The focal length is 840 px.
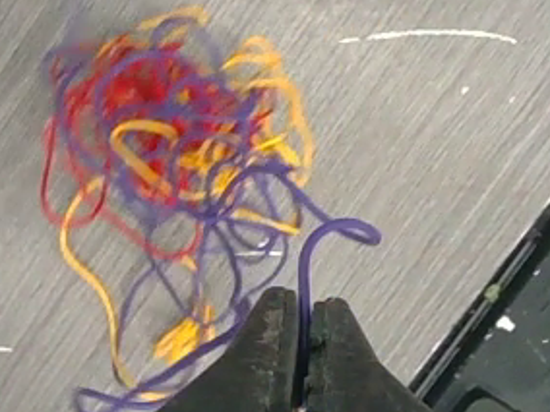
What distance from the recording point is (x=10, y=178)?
353 mm

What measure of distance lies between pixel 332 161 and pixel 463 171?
62 mm

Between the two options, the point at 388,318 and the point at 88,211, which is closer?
the point at 88,211

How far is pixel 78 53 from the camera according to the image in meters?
0.343

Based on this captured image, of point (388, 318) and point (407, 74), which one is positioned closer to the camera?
point (407, 74)

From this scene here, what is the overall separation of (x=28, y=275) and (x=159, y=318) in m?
0.060

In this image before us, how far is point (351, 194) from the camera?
0.375 m

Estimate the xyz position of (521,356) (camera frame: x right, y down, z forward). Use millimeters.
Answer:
(122, 74, 408)

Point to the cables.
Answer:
[169,149]

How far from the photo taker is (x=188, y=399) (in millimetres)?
93

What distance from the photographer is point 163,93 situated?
0.352 metres

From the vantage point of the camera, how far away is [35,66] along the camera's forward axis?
342mm

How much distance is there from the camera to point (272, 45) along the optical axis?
1.157 ft

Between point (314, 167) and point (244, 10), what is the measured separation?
0.243ft

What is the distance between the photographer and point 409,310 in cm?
39.5

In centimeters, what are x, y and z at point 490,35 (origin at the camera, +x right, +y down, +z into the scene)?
(9.5, -7.5, 36.5)

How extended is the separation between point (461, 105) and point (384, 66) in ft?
0.132

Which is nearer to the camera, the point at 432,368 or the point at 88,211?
the point at 88,211
